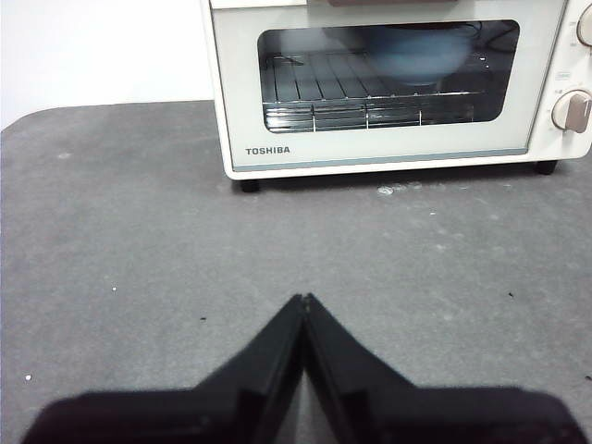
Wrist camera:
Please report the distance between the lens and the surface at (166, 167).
roughly 48.9 centimetres
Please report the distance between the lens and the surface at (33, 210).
roughly 41.6 centimetres
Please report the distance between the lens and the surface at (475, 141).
roughly 40.8 centimetres
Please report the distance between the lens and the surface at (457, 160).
roughly 41.3 centimetres
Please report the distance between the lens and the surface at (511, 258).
roughly 33.6 centimetres
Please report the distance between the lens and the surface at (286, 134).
roughly 39.0 centimetres
